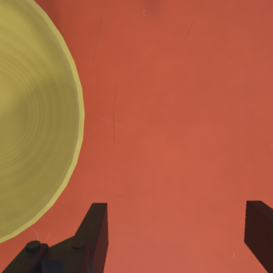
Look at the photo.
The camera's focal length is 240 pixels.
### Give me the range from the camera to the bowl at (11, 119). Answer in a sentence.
Relative to the camera, the bowl at (11, 119) sits at a depth of 202 mm.

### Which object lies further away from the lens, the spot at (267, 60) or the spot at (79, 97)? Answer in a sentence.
Checking the spot at (267, 60) against the spot at (79, 97), the farther from the camera turns out to be the spot at (267, 60).

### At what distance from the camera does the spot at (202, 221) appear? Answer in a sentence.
The spot at (202, 221) lies at roughly 230 mm from the camera.

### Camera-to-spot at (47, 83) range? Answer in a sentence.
The distance from the camera to the spot at (47, 83) is 191 mm.

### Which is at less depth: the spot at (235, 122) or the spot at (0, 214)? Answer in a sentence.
Of the spot at (235, 122) and the spot at (0, 214), the shallower in depth is the spot at (0, 214).

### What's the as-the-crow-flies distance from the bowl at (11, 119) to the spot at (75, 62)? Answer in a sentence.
The bowl at (11, 119) and the spot at (75, 62) are 72 mm apart.

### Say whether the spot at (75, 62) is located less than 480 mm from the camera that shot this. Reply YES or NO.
YES

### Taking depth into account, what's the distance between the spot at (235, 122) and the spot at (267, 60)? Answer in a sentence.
Measured in 3D, the distance from the spot at (235, 122) to the spot at (267, 60) is 61 mm.

